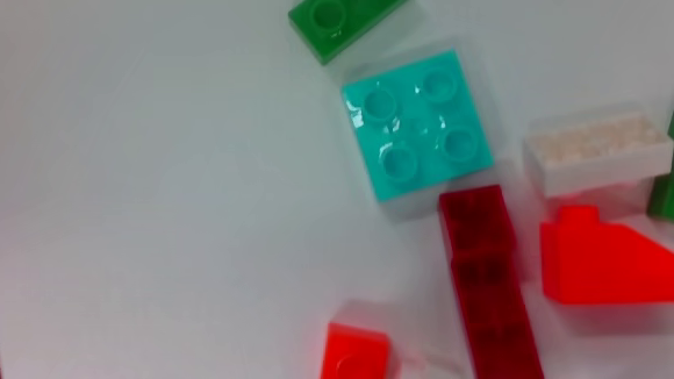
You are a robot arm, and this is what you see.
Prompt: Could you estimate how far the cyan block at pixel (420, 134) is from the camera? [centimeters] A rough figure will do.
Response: Approximately 18 cm.

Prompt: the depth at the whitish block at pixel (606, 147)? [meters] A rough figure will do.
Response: Close to 0.18 m.

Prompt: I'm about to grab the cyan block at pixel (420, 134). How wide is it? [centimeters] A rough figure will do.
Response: roughly 3 cm

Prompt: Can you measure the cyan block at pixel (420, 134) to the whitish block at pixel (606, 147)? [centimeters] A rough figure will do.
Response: approx 5 cm

